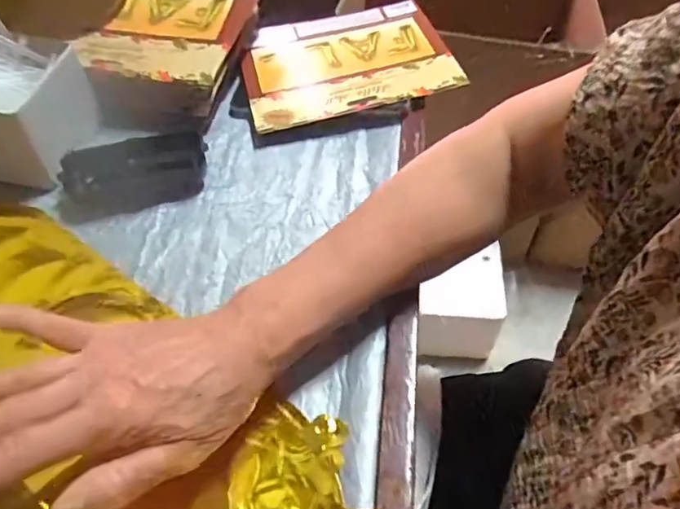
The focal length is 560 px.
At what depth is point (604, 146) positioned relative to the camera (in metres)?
0.31

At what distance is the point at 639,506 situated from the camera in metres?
0.23

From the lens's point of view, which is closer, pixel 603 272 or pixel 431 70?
pixel 603 272

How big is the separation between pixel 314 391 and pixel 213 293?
10.6 centimetres

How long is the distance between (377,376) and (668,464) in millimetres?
168

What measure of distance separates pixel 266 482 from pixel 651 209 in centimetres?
26.0

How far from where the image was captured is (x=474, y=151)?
35.2 centimetres

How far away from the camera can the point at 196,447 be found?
0.29 metres

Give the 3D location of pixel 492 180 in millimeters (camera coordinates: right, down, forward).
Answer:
(94, -46, 341)

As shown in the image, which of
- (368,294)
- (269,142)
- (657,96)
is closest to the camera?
(657,96)

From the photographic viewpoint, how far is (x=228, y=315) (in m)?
0.32

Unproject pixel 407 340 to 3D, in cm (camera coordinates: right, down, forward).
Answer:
(4.4, 5.7, 36.5)

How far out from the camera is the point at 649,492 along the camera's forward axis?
22.2 cm

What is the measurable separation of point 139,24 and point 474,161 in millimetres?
345

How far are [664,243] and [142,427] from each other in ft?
0.87

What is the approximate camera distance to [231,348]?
308 mm

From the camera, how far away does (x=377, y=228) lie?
0.34m

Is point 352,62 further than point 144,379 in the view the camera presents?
Yes

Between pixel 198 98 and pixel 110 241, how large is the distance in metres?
0.14

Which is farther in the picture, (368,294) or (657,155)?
(368,294)

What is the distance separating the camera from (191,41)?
0.50 m

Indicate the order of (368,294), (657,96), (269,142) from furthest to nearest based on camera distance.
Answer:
(269,142), (368,294), (657,96)

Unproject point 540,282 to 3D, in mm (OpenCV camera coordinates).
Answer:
(420, 58, 1152)
